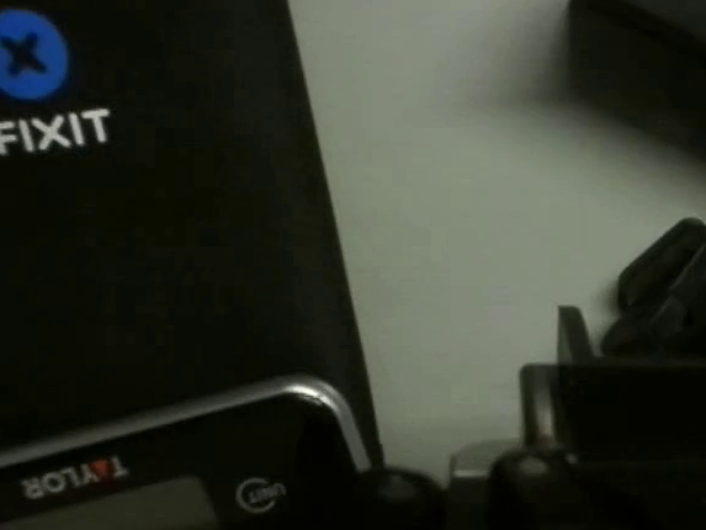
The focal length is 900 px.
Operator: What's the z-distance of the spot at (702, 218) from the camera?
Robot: It's about 237 millimeters away.
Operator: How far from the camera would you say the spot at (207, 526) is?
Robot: The camera is 255 millimeters from the spot at (207, 526).
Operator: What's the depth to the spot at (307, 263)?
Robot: That's 242 millimeters.
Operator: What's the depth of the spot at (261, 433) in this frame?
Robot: 245 millimeters from the camera.
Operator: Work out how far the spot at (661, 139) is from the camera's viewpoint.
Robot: It's roughly 234 millimeters from the lens.
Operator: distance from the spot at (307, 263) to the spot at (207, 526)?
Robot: 79 millimeters
